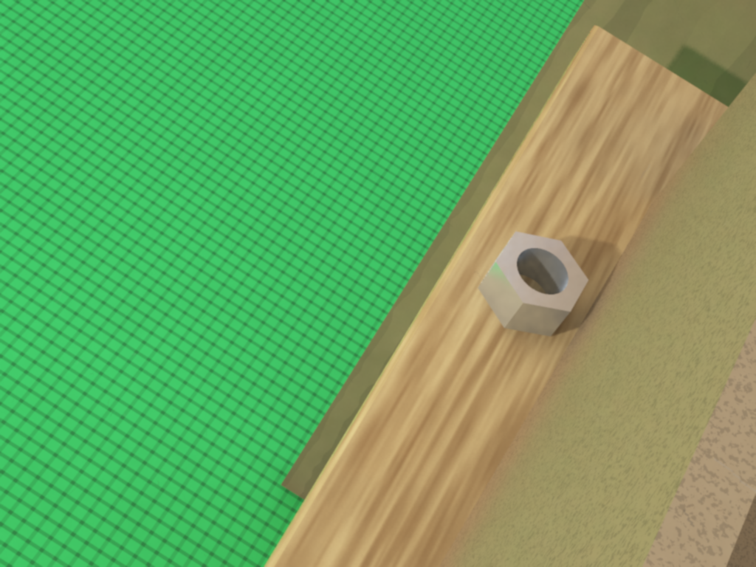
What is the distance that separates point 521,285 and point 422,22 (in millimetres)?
1062

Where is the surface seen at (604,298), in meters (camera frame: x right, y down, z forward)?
(0.081, 0.005, 0.502)

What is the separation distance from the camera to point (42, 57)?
4.299 feet

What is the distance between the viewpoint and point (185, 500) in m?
1.100

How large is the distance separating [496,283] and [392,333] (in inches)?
17.78

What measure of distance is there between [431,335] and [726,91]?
0.976 feet

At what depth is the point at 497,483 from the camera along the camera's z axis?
0.441m

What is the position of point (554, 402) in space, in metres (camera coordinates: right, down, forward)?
(0.055, 0.037, 0.435)

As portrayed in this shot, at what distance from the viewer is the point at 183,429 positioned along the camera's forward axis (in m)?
1.136

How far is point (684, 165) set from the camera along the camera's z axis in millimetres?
545

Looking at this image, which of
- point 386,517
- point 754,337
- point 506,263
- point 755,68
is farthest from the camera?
point 755,68

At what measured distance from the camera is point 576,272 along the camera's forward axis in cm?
51.3

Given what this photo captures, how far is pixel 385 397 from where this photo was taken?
0.473 metres

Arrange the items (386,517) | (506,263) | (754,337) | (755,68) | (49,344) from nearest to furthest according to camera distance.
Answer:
(754,337) → (386,517) → (506,263) → (755,68) → (49,344)

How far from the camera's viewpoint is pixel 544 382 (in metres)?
0.500

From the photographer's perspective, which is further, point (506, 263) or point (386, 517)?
point (506, 263)

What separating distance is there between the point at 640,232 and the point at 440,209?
83.8 cm

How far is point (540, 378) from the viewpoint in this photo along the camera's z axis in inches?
19.73

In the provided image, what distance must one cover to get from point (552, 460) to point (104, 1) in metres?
1.118

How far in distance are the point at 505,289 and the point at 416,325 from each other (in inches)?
1.38

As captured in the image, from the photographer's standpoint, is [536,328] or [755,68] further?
[755,68]

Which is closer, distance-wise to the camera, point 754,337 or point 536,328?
point 754,337

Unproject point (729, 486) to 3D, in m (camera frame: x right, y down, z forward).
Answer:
(0.053, 0.031, 0.211)
